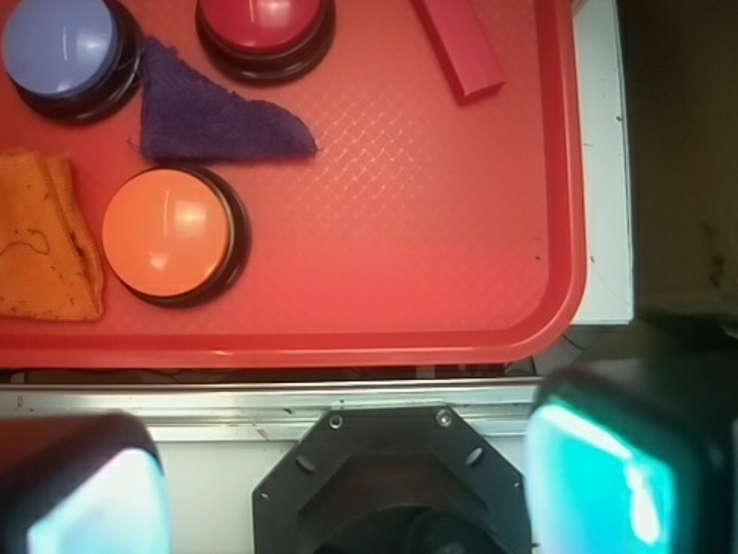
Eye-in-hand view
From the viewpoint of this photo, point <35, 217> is 11 inches away.
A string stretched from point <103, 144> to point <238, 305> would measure 5 inches.
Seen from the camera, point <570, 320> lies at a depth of 12 inches.
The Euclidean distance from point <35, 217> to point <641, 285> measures 15 inches.
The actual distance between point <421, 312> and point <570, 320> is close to 4 inches.
